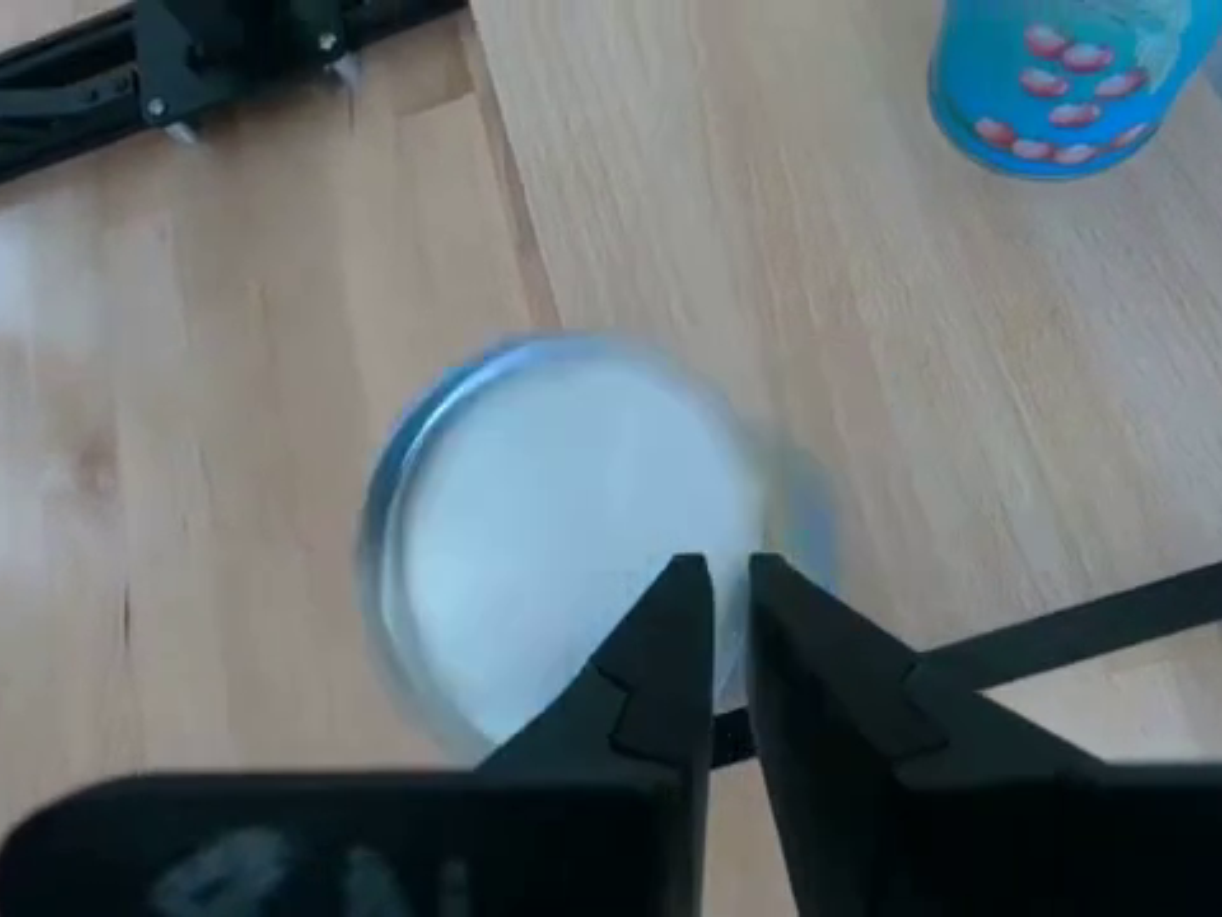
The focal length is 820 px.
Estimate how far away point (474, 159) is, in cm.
44.0
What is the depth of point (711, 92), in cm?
25.4
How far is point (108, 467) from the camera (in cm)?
43.4
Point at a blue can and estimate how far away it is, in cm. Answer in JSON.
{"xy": [1057, 72], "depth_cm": 19.0}
